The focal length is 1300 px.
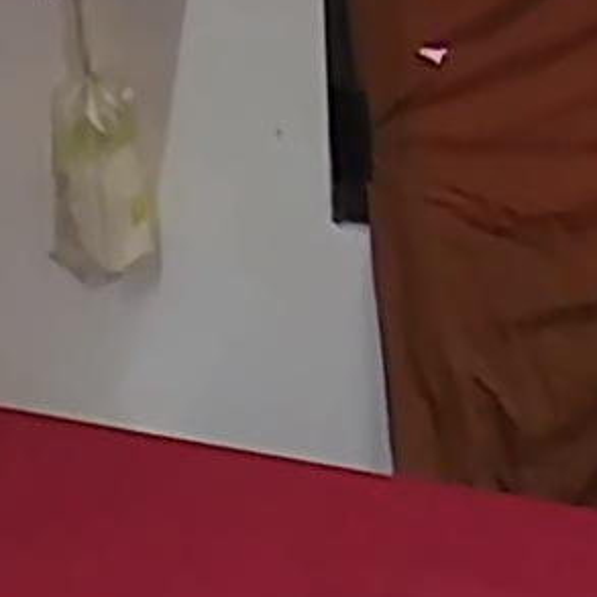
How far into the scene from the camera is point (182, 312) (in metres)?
1.693

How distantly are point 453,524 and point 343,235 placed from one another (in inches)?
23.78

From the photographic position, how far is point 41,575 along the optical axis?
0.999 m

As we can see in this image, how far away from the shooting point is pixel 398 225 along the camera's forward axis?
145.1cm

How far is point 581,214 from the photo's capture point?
4.464 feet

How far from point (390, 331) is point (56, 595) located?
2.039 ft

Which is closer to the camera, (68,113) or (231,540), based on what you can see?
(231,540)

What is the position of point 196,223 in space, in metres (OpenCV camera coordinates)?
(-0.125, -0.092, 1.588)

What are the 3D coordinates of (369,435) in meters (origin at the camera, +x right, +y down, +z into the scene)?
(0.093, 0.181, 1.728)

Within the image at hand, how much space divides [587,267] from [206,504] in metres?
0.552

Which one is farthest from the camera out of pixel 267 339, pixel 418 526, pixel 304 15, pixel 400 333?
pixel 267 339

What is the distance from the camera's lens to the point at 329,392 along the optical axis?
5.572 feet

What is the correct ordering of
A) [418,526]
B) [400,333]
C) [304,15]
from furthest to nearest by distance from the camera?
[400,333], [304,15], [418,526]

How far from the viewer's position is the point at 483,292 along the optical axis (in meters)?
1.425

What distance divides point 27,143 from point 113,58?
0.135 m

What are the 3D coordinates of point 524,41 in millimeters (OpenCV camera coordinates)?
(219, -250, 1299)

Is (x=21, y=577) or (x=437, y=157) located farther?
(x=437, y=157)

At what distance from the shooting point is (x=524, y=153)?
1.332 m

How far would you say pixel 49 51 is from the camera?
139.1 cm

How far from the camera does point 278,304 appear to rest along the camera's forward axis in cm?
162.7

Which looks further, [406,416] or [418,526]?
[406,416]

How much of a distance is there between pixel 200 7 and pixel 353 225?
0.987ft

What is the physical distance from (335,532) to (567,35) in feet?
1.953
